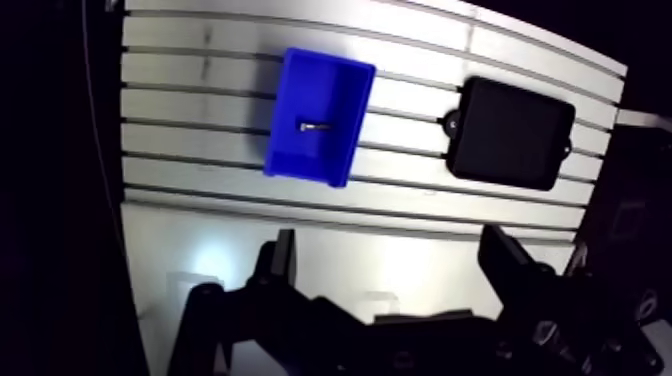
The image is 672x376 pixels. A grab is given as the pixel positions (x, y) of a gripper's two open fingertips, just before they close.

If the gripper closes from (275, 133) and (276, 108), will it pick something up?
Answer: No

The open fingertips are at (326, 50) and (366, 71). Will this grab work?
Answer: No

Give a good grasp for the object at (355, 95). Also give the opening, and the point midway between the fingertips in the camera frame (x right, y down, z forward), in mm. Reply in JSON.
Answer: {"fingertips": [[256, 107], [298, 115]], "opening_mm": 52, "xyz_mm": [-52, -97, 454]}

